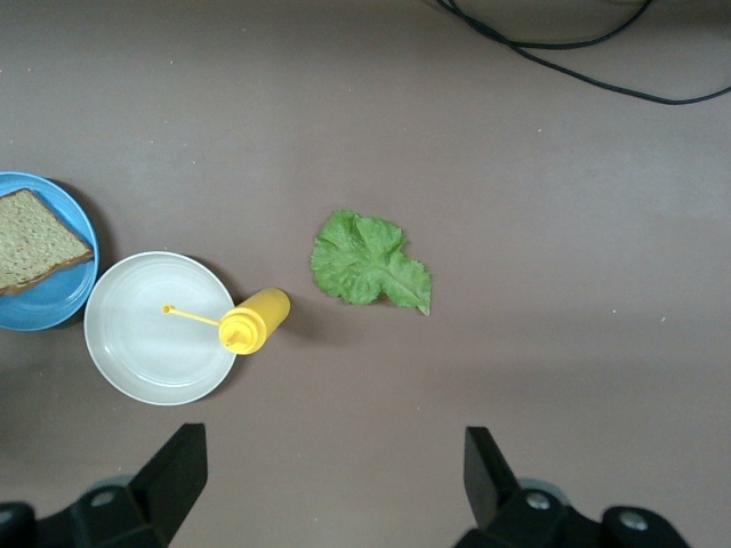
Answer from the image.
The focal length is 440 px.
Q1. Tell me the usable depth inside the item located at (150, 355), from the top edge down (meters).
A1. 0.020 m.

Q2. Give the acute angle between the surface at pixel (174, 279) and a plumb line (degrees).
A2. 82 degrees.

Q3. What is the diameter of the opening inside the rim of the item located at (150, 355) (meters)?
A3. 0.183 m.

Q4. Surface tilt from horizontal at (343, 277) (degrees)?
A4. 9 degrees.

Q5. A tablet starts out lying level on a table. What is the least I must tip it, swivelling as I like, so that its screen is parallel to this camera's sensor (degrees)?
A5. 7 degrees.

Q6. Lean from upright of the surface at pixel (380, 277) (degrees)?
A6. 71 degrees.

